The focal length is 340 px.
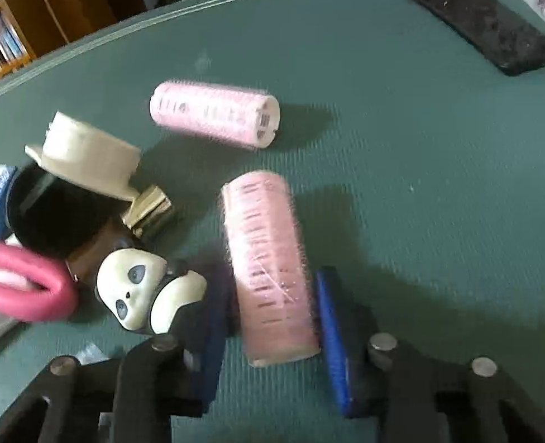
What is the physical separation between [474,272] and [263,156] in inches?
4.51

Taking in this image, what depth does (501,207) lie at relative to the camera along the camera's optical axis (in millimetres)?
132

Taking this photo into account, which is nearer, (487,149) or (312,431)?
(312,431)

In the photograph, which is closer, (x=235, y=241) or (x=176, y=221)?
(x=235, y=241)

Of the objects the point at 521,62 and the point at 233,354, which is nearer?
the point at 233,354

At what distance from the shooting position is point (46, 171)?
0.131 m

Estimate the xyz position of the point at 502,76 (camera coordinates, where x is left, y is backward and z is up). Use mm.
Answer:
(-152, -174, 91)

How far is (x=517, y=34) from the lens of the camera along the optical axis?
0.182 meters

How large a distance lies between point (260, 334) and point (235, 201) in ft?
0.171

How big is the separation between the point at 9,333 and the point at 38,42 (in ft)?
4.318

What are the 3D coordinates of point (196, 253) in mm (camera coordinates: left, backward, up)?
(34, -151, -14)

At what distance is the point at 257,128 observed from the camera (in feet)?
0.522

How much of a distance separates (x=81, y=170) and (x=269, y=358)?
10.7cm

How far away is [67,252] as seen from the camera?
14.2 centimetres

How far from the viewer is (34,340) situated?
14.0 cm

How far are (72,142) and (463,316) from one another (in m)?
0.175

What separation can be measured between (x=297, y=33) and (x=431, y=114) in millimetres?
126

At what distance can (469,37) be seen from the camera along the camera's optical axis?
0.188 m

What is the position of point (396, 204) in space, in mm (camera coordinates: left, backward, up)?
(-54, -145, 7)

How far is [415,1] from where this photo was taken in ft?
0.765

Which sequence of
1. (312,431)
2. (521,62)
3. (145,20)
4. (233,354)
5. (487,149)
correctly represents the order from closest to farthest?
(312,431) → (233,354) → (487,149) → (521,62) → (145,20)

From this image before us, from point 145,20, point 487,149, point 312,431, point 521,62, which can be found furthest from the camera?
point 145,20

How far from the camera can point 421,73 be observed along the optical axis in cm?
18.6
